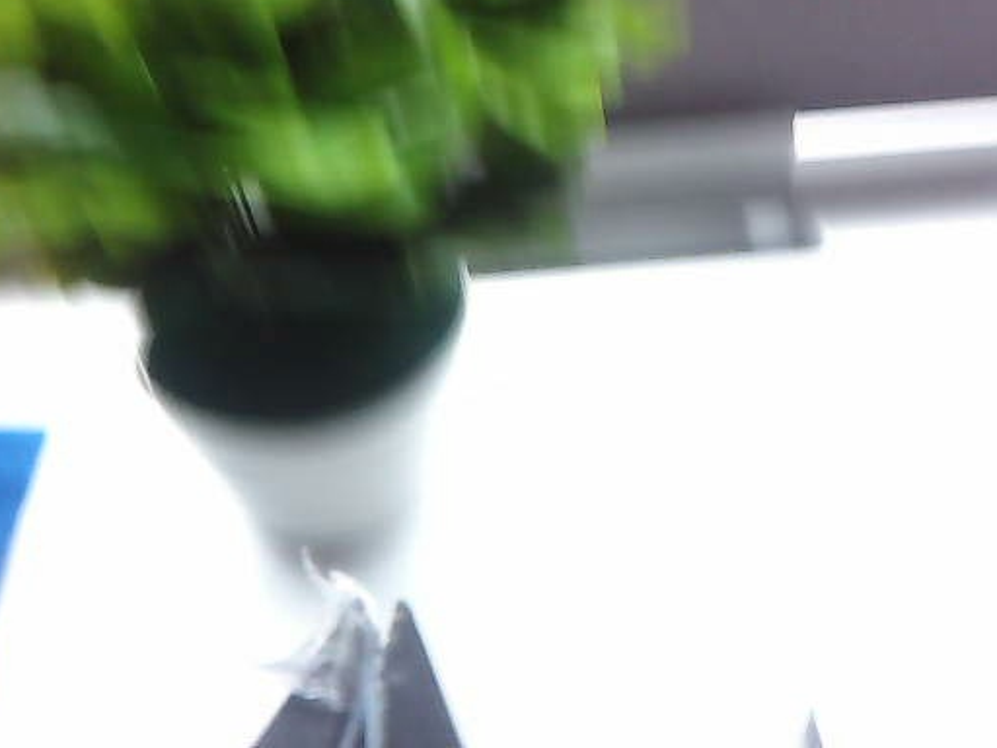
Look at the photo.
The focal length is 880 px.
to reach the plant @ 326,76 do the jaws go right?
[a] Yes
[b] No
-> [b] No
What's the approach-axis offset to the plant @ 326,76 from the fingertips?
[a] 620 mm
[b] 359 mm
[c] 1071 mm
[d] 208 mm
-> [d] 208 mm
